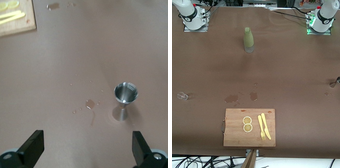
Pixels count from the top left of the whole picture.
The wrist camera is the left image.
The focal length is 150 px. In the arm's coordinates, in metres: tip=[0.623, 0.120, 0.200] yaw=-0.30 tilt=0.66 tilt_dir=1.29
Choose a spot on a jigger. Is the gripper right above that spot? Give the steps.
Jigger: pixel (124, 98)
Where the gripper would land: (96, 154)
Gap right in the image ~ 0.073 m
Gap up in the image ~ 0.114 m
Image right, in the arm's axes = (cos(yaw), sin(yaw)) = (cos(-0.30), sin(-0.30)) = (0.955, -0.296)
Image up, in the arm's axes = (-sin(yaw), cos(yaw)) = (0.296, 0.955)
Move = gap right * image right + gap up * image up = 0.073 * (0.955, -0.296) + 0.114 * (0.296, 0.955) = (0.103, 0.087) m
Goal = tip + move = (0.623, 0.120) + (0.103, 0.087) = (0.726, 0.207) m
Length of the move = sqrt(0.103**2 + 0.087**2) = 0.135 m
Lined up (within 0.02 m)? 0.135 >= 0.02, so no
